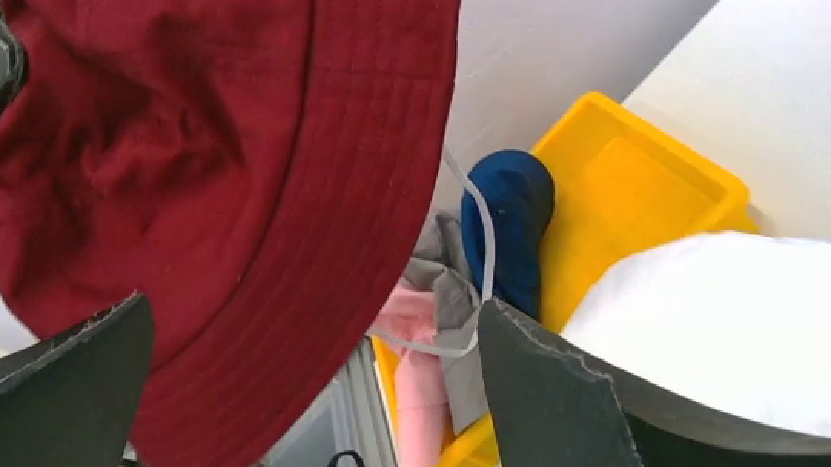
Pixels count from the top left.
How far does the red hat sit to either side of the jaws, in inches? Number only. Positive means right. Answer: -1.6
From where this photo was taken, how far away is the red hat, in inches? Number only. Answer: 9.1
